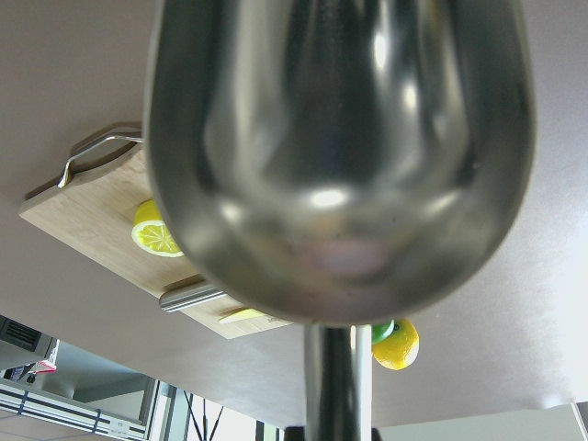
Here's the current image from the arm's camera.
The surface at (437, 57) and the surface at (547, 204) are 35 cm apart.
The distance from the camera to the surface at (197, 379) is 79 cm.
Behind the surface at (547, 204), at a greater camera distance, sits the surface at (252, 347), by 27 cm.
